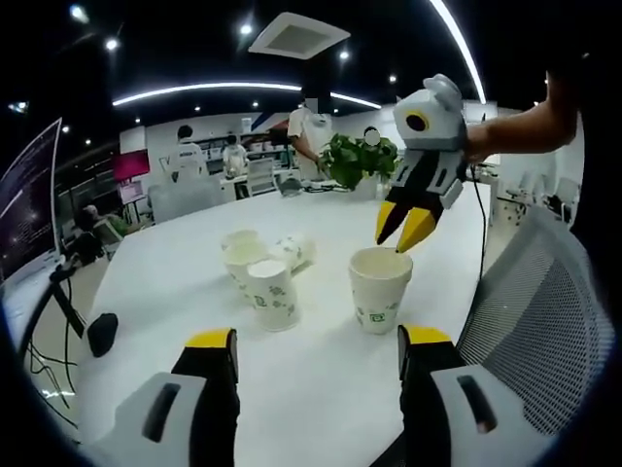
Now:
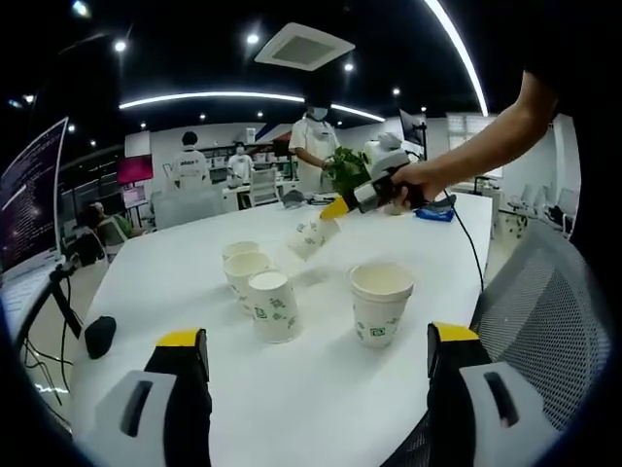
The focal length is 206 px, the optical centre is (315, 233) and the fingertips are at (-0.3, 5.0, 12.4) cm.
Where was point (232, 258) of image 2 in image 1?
[231, 247]
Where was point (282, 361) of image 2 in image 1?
[283, 349]
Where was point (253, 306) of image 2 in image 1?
[253, 295]
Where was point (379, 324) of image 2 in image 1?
[378, 310]
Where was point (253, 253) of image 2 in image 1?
[252, 241]
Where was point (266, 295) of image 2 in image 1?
[266, 283]
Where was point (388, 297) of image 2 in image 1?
[386, 282]
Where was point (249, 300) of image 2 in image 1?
[249, 288]
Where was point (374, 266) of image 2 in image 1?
[372, 251]
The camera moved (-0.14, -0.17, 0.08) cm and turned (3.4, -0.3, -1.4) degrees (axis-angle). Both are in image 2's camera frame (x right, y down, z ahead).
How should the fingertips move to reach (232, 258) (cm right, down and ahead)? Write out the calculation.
Match in image 1: (231, 247)
Lens distortion: small
Corrected for the turn = (231, 247) rotated by (-3.4, 0.3, 1.4) degrees = (231, 257)
Shift in x = 231 − 232 = -1 px, too small to triangulate
Depth ≈ 30.9 cm
Right of the camera ≈ -13.3 cm
Down from the camera ≈ 4.1 cm
Offset = (right, down, depth) − fingertips = (-13.3, 4.1, 30.9) − (-0.3, 5.0, 12.4) = (-13.0, -0.9, 18.5) cm
Between the fingers? no
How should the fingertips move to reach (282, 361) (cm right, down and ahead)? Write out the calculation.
Match in image 1: (283, 349)
Lens distortion: too large to triangulate
Depth ≈ 21.5 cm
Right of the camera ≈ -4.1 cm
Down from the camera ≈ 15.8 cm
Offset = (right, down, depth) − fingertips = (-4.1, 15.8, 21.5) − (-0.3, 5.0, 12.4) = (-3.8, 10.8, 9.1) cm
Between the fingers? no
